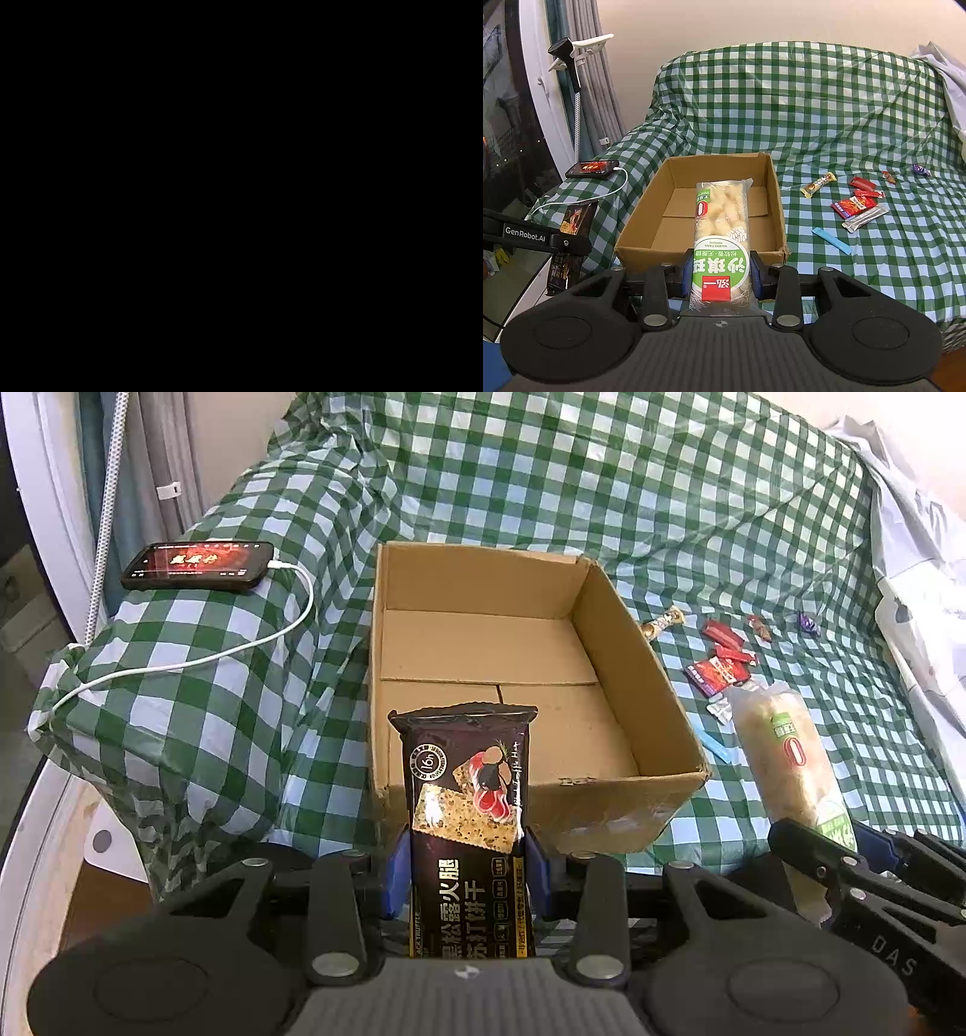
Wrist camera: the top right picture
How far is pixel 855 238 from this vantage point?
0.459 m

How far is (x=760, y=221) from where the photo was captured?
0.516 m

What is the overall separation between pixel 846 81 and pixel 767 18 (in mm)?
417

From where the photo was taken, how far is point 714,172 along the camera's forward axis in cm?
62.3

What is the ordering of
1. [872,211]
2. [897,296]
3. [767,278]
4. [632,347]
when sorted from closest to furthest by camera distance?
[632,347]
[767,278]
[897,296]
[872,211]

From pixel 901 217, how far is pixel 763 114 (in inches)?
22.71

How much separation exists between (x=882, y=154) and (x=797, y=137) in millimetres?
332

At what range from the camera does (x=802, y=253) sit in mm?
457

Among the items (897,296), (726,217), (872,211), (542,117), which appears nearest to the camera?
(726,217)

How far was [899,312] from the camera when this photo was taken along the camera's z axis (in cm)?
4.8

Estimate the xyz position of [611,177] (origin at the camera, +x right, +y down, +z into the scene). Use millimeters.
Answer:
(-286, -64, 531)

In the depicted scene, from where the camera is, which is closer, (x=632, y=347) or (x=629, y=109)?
(x=632, y=347)

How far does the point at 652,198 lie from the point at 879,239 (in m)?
0.549

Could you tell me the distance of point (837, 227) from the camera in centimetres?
50.0

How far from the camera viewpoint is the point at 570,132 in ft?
3.000

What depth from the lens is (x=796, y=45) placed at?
64.4cm

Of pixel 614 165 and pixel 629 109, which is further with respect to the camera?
pixel 629 109

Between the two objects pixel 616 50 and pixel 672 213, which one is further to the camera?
pixel 616 50

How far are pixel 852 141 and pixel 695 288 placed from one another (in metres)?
0.794

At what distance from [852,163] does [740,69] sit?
52.4 cm

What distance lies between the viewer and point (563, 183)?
19.38 inches

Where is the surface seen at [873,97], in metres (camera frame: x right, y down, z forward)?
(0.549, -0.379, 0.621)

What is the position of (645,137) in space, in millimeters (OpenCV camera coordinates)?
(-258, -218, 706)
